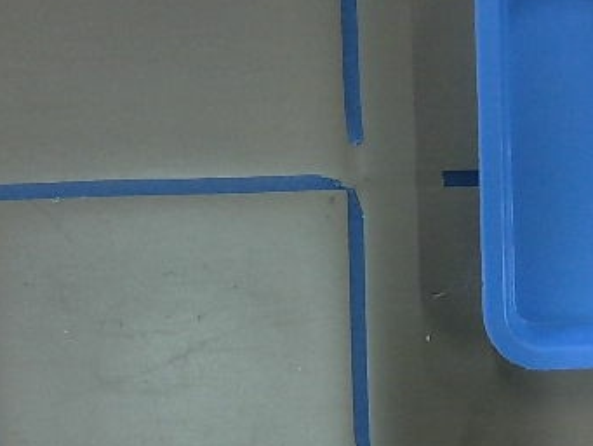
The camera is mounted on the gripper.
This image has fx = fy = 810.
### Using depth, how far is the spot at x=75, y=373 from the spot at x=18, y=387?
Around 3.7cm

### Need depth of the spot at x=213, y=384 from the camera.
Around 52.3cm

### Could you check if the spot at x=148, y=39 is closer to the camera than 40cm?
No

### What's the distance to the spot at x=393, y=347 from the camera position?
Around 51.4cm

### How much is the distance from the spot at x=527, y=232 to the spot at x=393, y=347?
Around 11.3cm

